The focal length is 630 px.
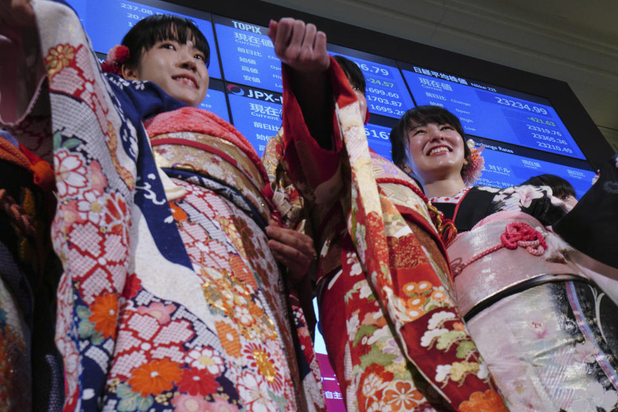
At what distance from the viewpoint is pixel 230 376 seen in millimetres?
718

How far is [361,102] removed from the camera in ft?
4.50

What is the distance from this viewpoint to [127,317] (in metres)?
0.72

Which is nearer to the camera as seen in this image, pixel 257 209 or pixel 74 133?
pixel 74 133

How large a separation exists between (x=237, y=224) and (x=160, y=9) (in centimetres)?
205

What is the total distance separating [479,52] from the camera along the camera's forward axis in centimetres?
396

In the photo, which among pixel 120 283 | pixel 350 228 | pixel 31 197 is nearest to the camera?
pixel 120 283

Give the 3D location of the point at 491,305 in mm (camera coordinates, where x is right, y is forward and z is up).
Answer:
(341, 1170, -186)

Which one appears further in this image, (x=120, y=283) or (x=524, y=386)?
(x=524, y=386)

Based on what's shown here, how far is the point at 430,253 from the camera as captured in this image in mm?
1087

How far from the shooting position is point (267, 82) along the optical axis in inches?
107

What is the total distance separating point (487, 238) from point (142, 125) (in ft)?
2.36

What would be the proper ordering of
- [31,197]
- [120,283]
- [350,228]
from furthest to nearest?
[350,228] → [31,197] → [120,283]

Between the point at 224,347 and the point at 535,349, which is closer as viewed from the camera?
the point at 224,347

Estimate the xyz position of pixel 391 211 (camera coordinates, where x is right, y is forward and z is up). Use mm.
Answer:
(139, 1058, -9)

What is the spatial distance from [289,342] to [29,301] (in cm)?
37

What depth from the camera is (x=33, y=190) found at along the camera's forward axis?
2.89ft

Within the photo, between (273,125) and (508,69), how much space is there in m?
1.92

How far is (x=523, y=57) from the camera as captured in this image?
4.05 m

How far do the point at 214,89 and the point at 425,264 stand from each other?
168cm

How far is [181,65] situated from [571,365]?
970 millimetres

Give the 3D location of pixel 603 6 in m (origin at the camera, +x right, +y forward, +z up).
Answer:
(1.86, 3.95, 1.26)

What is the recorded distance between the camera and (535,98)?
3.67 metres
